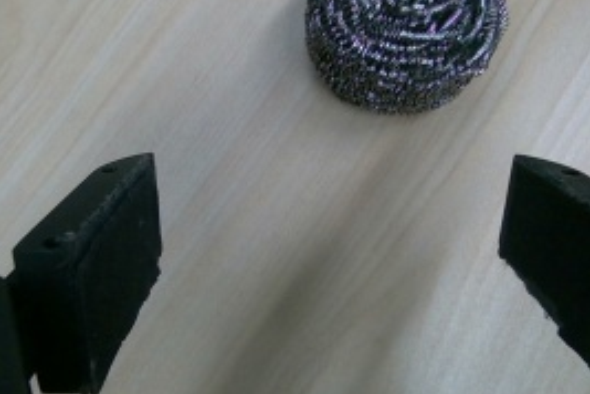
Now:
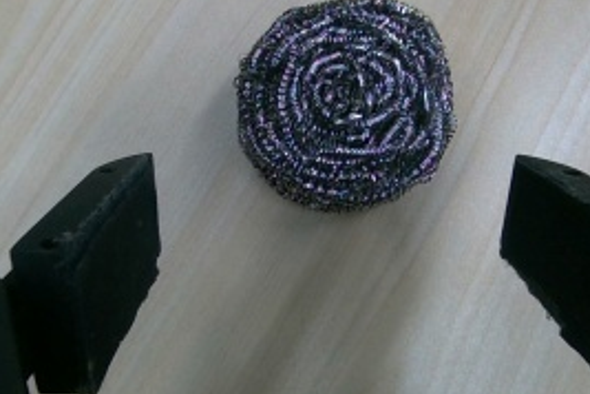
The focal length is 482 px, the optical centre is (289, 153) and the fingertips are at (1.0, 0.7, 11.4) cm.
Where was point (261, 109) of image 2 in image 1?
[332, 0]
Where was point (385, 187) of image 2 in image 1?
[442, 72]
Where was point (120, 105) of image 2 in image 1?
[193, 15]
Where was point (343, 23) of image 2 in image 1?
out of view
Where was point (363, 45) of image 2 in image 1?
out of view
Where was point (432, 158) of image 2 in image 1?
[484, 50]
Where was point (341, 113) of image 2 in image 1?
[405, 2]
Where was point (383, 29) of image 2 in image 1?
out of view
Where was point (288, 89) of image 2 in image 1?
out of view
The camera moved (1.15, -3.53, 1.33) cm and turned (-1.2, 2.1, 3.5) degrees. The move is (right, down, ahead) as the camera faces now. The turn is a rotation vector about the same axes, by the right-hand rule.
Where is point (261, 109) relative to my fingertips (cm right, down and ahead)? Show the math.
Match in image 1: (332, 0)
Lens distortion: small
Corrected for the turn = (332, 0) rotated by (1.2, -2.1, -3.5) degrees = (305, -13)
Parallax in y = -13 - 109 = -122 px
Pixels from centre = -13 - 153 = -166 px
Depth = (focal length * move down - pixels from centre * move ahead) / parallax = (482 * (-3.53) - (-166) * 1.33) / (-122) = (-1701.46 - (-220.78)) / (-122) = -1480.68 / (-122) = 12.1 cm
Right of the camera = (x - centre x) * depth / focal length = (261 - 289) * 12.1 / 482 = -0.7 cm
Down from the camera = (y - centre y) * depth / focal length = (109 - 153) * 12.1 / 482 = -1.1 cm
Offset = (right, down, depth) - fingertips = (-0.7, -1.1, 12.1) - (1.0, 0.7, 11.4) = (-1.7, -1.8, 0.7) cm
Between the fingers? maybe
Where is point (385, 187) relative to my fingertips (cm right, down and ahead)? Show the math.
Match in image 1: (442, 72)
Lens distortion: small
Corrected for the turn = (442, 72) rotated by (1.2, -2.1, -3.5) degrees = (418, 54)
Parallax in y = 54 - 187 = -133 px
Pixels from centre = 54 - 153 = -99 px
Depth = (focal length * move down - pixels from centre * move ahead) / parallax = (482 * (-3.53) - (-99) * 1.33) / (-133) = (-1701.46 - (-131.67)) / (-133) = -1569.79 / (-133) = 11.8 cm
Right of the camera = (x - centre x) * depth / focal length = (385 - 289) * 11.8 / 482 = 2.4 cm
Down from the camera = (y - centre y) * depth / focal length = (187 - 153) * 11.8 / 482 = 0.8 cm
Offset = (right, down, depth) - fingertips = (2.4, 0.8, 11.8) - (1.0, 0.7, 11.4) = (1.4, 0.1, 0.4) cm
Between the fingers? yes
